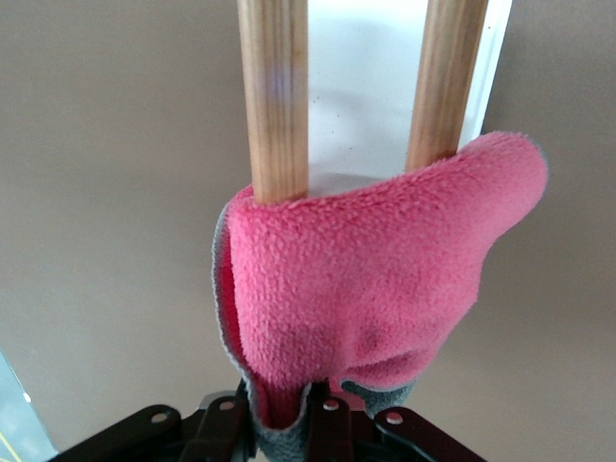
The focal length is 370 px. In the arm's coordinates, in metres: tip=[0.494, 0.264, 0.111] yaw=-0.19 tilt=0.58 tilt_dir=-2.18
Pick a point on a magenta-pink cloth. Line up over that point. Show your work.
Magenta-pink cloth: at (349, 286)
Where the gripper would land: (339, 229)
Offset right in the picture ≈ 0.027 m
Offset up in the picture ≈ 0.075 m (measured in the arm's xy plane; from this camera angle, the point appears below the landing spot)
Picture right, in the arm's axes = (cos(yaw), sin(yaw)) = (cos(-0.19), sin(-0.19)) = (0.982, -0.189)
Picture up, in the arm's axes = (-sin(yaw), cos(yaw)) = (0.189, 0.982)
Move = offset right × picture right + offset up × picture up = 0.027 × (0.982, -0.189) + 0.075 × (0.189, 0.982) = (0.041, 0.069) m
New position = tip + move = (0.494, 0.264) + (0.041, 0.069) = (0.535, 0.333) m
Length of the move = √(0.041² + 0.069²) = 0.080 m
Already lined up (within 0.02 m)? 0.080 ≥ 0.02, so no
